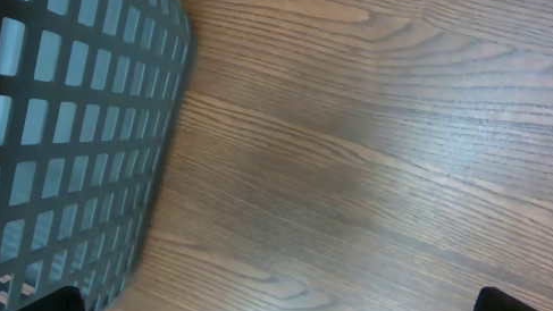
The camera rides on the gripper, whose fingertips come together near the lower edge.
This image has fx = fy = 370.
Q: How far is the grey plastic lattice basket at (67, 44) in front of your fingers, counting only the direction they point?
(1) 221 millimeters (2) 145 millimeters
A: (2)
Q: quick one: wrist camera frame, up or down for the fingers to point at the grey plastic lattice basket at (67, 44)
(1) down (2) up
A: (2)
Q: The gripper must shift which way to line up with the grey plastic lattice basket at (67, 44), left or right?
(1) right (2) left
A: (2)
